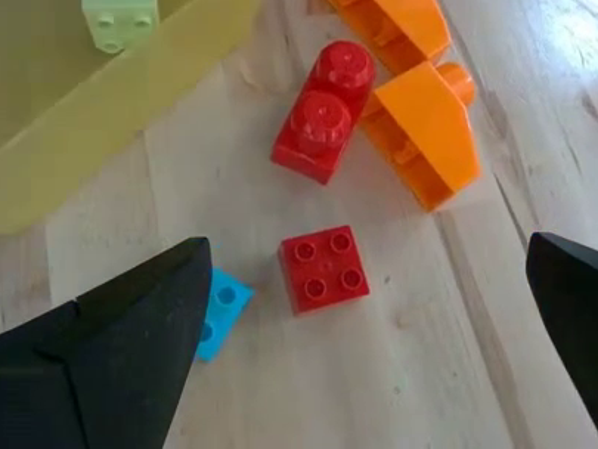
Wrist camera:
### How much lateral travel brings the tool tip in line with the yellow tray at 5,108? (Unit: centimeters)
16.5 left

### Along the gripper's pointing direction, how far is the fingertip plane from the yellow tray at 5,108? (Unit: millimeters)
124

